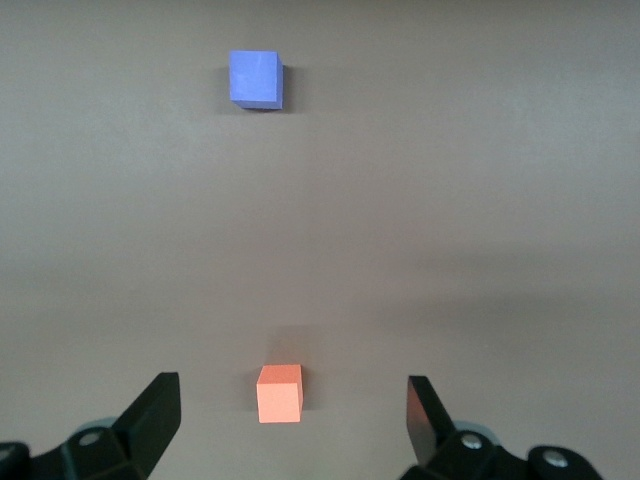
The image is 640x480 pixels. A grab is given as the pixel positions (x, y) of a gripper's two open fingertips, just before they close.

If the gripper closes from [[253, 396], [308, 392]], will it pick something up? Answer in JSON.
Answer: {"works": true}

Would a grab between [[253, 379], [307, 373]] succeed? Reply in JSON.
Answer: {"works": true}

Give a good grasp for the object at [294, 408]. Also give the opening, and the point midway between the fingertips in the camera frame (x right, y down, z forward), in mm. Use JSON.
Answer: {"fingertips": [[254, 391], [307, 391]], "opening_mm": 82, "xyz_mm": [-63, 232, 594]}

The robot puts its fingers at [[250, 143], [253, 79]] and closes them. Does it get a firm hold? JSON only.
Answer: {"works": false, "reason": "finger_hits_object"}

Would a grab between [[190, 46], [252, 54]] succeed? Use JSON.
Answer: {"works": false, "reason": "finger_hits_object"}

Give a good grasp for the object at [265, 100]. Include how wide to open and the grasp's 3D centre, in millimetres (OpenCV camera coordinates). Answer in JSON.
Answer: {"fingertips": [[228, 82], [287, 82]], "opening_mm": 79, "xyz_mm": [-85, -209, 507]}

